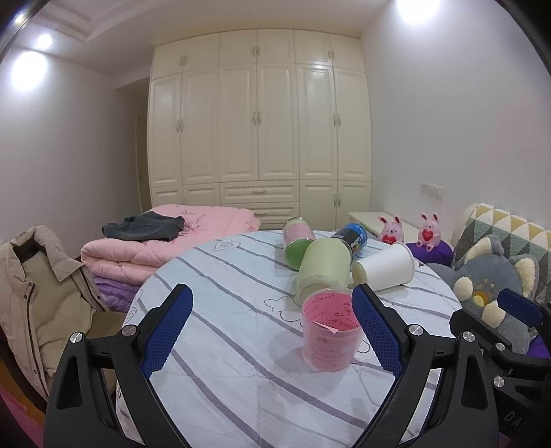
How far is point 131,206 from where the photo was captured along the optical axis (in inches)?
118.43

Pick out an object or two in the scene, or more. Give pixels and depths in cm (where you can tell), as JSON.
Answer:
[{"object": "pink cup", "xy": [330, 331], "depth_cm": 14.7}, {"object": "white wardrobe", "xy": [258, 138], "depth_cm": 191.6}, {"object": "white paper cup", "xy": [384, 271], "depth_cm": 27.4}, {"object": "striped round table", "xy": [224, 345], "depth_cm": 20.5}, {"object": "beige jacket", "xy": [31, 296]}, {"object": "green-and-pink jar", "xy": [297, 241], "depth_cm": 36.3}]

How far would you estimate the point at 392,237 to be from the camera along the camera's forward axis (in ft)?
2.29

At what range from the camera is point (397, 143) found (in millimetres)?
1472

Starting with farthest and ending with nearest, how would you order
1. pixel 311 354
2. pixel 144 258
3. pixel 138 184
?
pixel 138 184 > pixel 144 258 > pixel 311 354

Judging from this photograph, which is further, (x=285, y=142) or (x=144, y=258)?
(x=285, y=142)

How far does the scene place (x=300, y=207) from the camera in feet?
6.92

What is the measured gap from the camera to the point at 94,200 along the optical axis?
2.09 metres

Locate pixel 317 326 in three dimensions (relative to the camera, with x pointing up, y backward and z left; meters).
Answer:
(-0.079, -0.153, -0.037)

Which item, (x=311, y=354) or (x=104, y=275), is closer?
(x=311, y=354)

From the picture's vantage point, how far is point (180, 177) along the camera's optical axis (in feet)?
6.55

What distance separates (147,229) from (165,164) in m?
1.27

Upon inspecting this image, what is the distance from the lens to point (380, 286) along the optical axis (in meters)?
0.28

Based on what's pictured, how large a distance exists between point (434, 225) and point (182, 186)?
6.919ft

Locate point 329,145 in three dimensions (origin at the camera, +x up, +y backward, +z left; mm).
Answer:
(803, -1946, -582)

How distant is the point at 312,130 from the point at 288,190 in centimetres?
65.3

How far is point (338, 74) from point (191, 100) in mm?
1535

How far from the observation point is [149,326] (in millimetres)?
70
